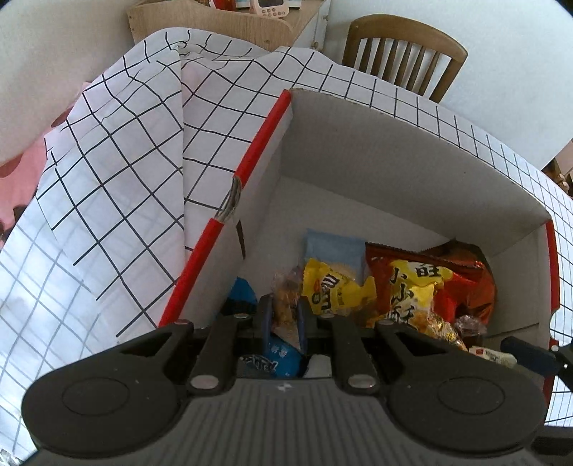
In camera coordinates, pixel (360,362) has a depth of 7 cm.
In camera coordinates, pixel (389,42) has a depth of 59 cm.
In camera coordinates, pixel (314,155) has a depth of 23 cm.
